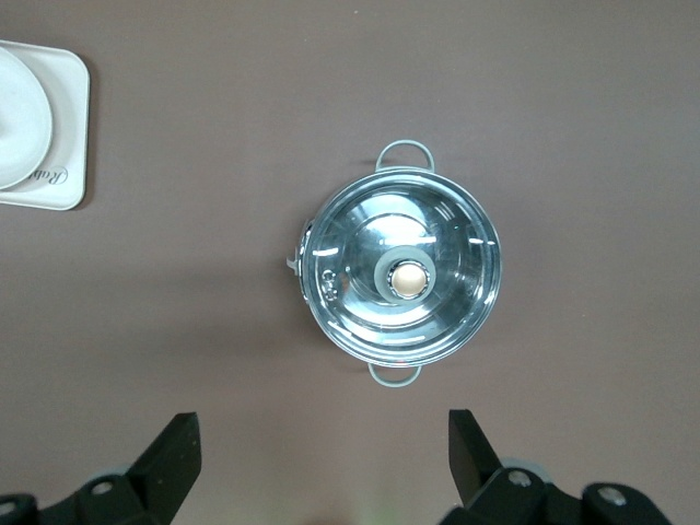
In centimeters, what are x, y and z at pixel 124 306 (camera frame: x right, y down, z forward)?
(-34.6, 6.4, 63.6)

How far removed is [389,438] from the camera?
0.679 m

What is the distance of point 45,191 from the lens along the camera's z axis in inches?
23.74

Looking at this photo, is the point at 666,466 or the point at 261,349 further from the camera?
the point at 666,466

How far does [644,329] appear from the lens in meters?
0.667

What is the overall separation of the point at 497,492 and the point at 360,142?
56.4 centimetres

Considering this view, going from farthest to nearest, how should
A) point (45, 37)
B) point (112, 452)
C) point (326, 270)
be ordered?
point (112, 452) → point (45, 37) → point (326, 270)

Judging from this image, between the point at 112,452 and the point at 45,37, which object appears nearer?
the point at 45,37

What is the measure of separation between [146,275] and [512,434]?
2.062 feet

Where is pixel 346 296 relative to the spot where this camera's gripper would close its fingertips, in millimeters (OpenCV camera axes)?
(2, -16, 404)

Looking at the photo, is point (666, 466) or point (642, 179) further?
point (666, 466)

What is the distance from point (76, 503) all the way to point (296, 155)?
558mm

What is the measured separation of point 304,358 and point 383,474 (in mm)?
235

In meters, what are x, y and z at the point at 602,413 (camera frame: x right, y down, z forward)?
(0.407, 0.244, 0.684)

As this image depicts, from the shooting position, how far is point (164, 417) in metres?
0.662

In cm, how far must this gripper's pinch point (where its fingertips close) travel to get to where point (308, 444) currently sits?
56.4

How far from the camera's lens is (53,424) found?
658mm

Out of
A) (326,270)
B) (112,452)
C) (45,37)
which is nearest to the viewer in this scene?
(326,270)

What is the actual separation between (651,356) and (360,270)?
495mm

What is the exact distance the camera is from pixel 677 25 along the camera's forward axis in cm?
60.5

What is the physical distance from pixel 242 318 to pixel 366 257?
215 mm

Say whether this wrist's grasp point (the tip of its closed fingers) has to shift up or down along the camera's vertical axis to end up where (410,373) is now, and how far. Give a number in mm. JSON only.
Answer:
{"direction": "down", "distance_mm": 111}

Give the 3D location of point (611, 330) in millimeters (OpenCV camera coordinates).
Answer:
(411, 106, 665)

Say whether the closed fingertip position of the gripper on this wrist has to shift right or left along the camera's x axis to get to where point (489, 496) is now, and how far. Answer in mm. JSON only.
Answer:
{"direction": "right", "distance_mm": 43}

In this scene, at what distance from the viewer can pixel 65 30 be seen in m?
0.581

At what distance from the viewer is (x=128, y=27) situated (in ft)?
1.913

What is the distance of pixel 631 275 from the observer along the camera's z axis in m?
0.654
